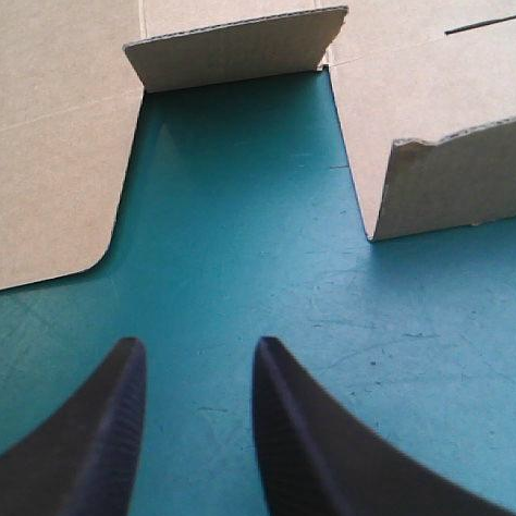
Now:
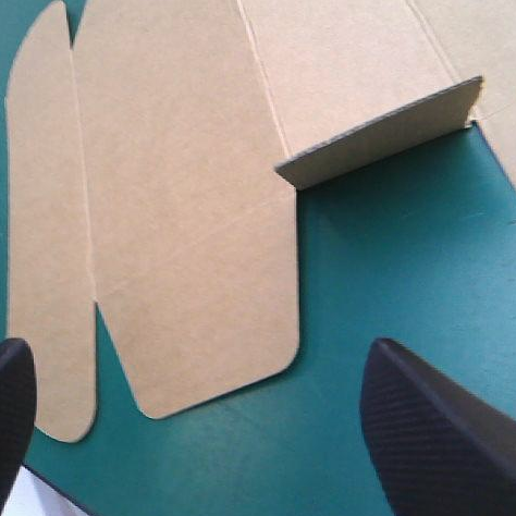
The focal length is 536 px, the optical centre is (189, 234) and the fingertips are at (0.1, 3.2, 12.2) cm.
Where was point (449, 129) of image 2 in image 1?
[303, 66]
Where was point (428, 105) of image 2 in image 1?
[291, 23]
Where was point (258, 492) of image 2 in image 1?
[29, 386]
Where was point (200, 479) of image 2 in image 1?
out of view
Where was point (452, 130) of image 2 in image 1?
[305, 69]
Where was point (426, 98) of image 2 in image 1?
[290, 14]
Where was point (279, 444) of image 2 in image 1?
[63, 342]
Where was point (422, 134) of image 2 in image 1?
[278, 62]
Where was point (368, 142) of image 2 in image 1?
[226, 49]
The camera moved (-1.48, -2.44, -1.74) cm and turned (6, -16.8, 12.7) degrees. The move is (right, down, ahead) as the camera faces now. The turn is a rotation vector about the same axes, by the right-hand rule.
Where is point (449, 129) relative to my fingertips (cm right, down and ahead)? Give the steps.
Match in image 1: (303, 66)
Lens distortion: small
With the camera's turn undone = (303, 66) rotated by (-6, 16.8, -12.7) degrees = (437, 72)
Disparity in y = 72 - 129 = -57 px
Pixels from centre = 72 - 234 = -162 px
Depth = (focal length × move down - pixels from centre × move ahead) / disparity = (536 × (-2.44) - (-162) × (-1.74)) / (-57) = (-1307.84 - 281.88) / (-57) = -1589.72 / (-57) = 27.9 cm
Right of the camera ≈ 13.3 cm
Down from the camera ≈ -5.5 cm
Offset = (right, down, depth) - fingertips = (13.3, -5.5, 27.9) - (0.1, 3.2, 12.2) = (13.2, -8.7, 15.7) cm
Between the fingers? no
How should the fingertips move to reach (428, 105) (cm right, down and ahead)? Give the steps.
Match in image 1: (291, 23)
Lens distortion: small
With the camera's turn undone = (291, 23) rotated by (-6, 16.8, -12.7) degrees = (412, 34)
Disparity in y = 34 - 105 = -71 px
Pixels from centre = 34 - 234 = -200 px
Depth = (focal length × move down - pixels from centre × move ahead) / disparity = (536 × (-2.44) - (-200) × (-1.74)) / (-71) = (-1307.84 - 348) / (-71) = -1655.84 / (-71) = 23.3 cm
Right of the camera = (x - centre x) × depth / focal length = (428 - 189) × 23.3 / 536 = 10.4 cm
Down from the camera = (y - centre y) × depth / focal length = (105 - 234) × 23.3 / 536 = -5.6 cm
Offset = (right, down, depth) - fingertips = (10.4, -5.6, 23.3) - (0.1, 3.2, 12.2) = (10.3, -8.8, 11.1) cm
Between the fingers? no
